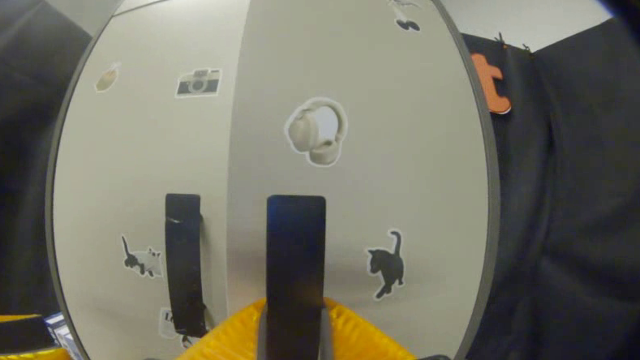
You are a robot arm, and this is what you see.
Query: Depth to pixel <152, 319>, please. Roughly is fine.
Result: ~21 cm
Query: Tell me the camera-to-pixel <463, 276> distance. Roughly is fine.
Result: ~22 cm
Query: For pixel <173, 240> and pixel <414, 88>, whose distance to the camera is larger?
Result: pixel <414, 88>
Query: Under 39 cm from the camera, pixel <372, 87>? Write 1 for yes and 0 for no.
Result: 1
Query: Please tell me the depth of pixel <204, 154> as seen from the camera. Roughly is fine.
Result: ~24 cm
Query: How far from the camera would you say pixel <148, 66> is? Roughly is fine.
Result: ~24 cm
